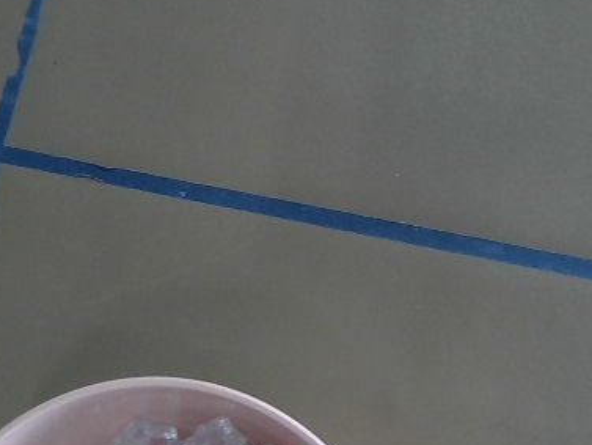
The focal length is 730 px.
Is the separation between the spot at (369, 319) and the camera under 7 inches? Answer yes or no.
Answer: No
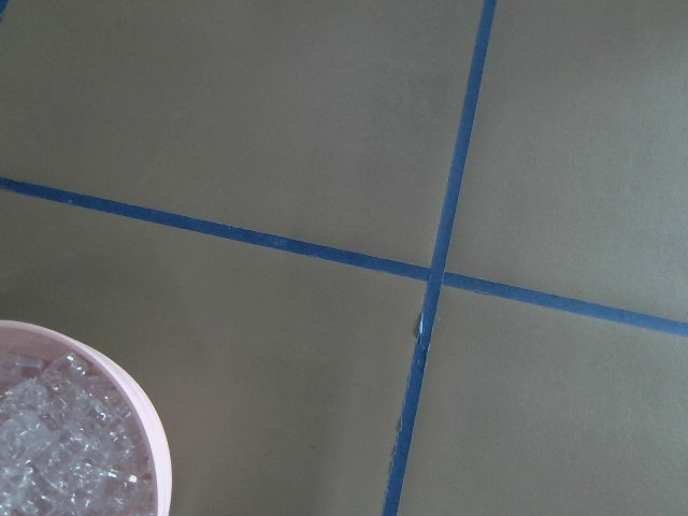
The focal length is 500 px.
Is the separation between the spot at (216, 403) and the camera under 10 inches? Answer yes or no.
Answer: No
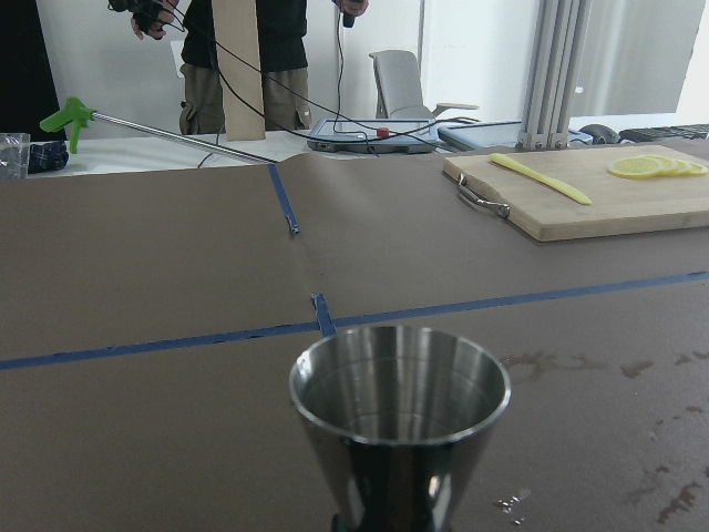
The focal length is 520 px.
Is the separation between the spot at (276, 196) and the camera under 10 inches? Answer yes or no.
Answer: No
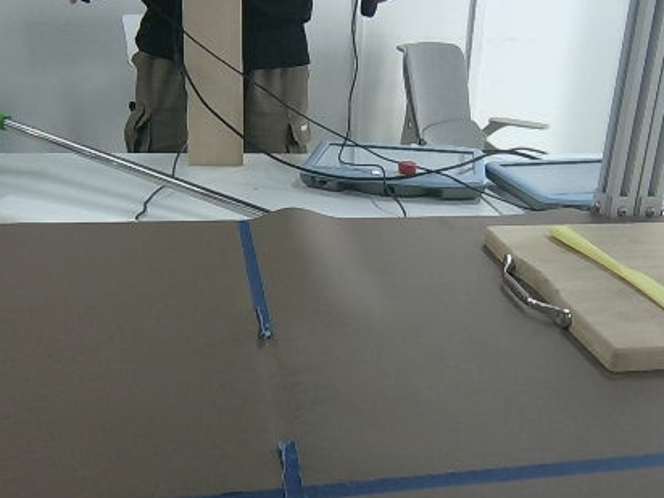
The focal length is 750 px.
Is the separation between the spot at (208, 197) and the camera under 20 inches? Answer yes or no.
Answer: No
